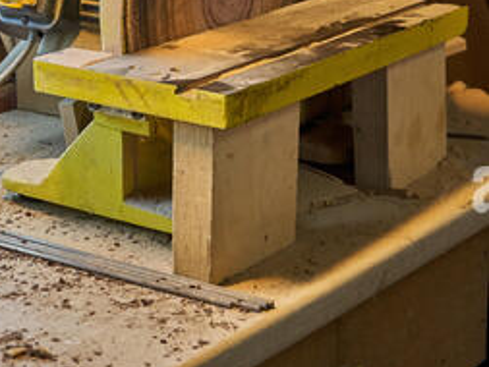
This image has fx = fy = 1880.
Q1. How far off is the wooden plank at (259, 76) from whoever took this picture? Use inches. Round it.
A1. 91 inches

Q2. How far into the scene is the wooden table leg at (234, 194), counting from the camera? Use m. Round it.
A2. 2.30 metres

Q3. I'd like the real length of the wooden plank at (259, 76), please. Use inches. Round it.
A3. 21 inches

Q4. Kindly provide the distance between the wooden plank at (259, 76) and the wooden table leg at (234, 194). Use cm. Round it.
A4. 15 centimetres

